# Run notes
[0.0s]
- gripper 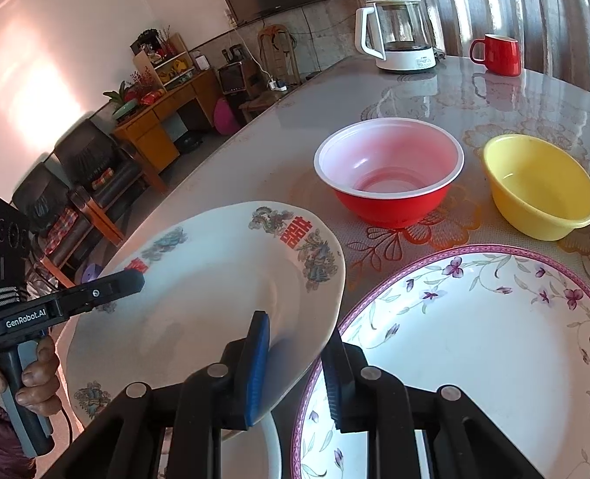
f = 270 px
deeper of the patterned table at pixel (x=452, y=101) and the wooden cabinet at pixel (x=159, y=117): the wooden cabinet
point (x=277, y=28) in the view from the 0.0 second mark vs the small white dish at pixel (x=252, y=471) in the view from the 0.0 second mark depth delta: 156.0 cm
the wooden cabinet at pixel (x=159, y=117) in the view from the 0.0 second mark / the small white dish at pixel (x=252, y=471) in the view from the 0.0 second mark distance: 275.4 cm
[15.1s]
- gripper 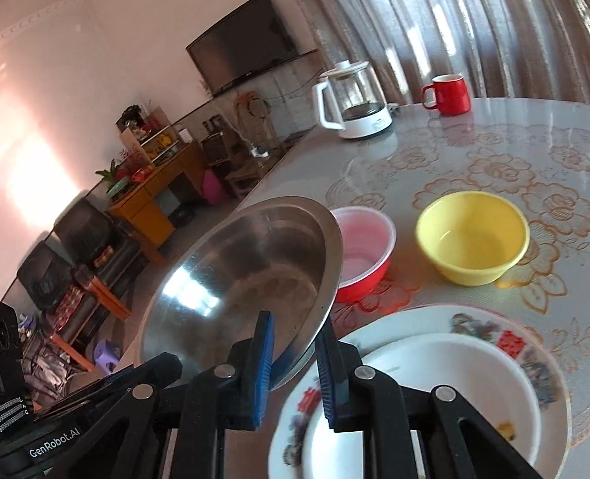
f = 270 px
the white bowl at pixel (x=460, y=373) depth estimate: 15.1 cm
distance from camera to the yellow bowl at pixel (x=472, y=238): 24.7 cm
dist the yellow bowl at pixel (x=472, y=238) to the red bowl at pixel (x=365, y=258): 12.7 cm
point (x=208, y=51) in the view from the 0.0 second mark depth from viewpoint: 220.2 cm
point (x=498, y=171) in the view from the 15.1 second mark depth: 31.0 cm
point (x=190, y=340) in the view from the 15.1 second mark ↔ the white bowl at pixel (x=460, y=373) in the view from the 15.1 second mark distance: 21.2 cm
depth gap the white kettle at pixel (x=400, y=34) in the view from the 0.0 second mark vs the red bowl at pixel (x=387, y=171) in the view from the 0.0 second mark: 15.0 cm
